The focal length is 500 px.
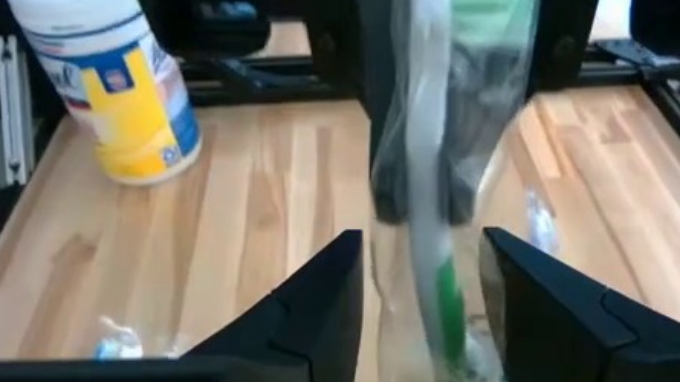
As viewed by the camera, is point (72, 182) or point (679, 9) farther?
point (72, 182)

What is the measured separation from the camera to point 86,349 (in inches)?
16.41

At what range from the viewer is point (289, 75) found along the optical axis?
61.5cm

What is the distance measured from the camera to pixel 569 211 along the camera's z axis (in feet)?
1.574

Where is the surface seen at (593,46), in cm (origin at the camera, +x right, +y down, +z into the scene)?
(33.7, -19.2, 62.6)

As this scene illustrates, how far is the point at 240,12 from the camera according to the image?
0.438 feet

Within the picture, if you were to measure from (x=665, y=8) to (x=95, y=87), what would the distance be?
42.7cm

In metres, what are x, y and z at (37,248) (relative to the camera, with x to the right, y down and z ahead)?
(-0.277, 0.052, 0.485)

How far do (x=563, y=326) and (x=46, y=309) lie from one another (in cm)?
47.1

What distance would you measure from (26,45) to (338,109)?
0.332 metres

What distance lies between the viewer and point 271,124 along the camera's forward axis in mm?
583

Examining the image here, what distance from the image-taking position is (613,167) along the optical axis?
51.4cm

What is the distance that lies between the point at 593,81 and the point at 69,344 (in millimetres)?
621

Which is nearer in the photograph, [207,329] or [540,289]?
[540,289]

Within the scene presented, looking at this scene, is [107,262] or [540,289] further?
[107,262]

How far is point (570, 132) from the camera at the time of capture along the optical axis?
21.73 inches

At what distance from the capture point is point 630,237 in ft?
1.495
